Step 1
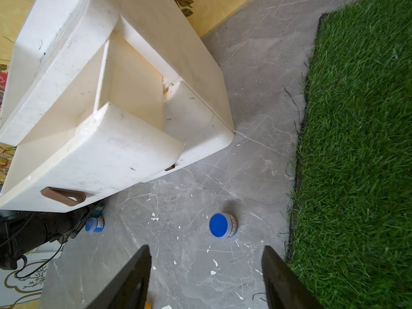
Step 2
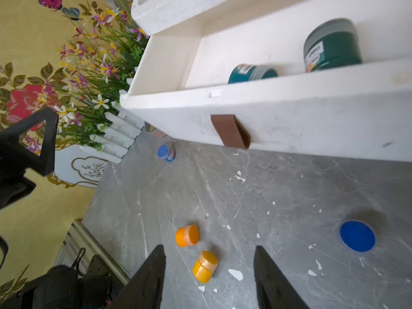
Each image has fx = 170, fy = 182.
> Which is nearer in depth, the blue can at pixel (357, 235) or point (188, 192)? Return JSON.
{"result": "blue can at pixel (357, 235)"}
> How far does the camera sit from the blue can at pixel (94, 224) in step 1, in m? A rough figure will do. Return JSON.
{"result_m": 0.43}
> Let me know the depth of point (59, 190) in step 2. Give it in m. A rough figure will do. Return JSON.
{"result_m": 0.57}
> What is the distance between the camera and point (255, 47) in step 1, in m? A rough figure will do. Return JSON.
{"result_m": 0.37}
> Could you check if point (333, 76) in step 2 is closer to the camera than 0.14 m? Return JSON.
{"result": true}
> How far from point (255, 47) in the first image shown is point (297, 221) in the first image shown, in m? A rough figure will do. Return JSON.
{"result_m": 0.33}
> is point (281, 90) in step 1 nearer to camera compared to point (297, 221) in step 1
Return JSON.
{"result": false}
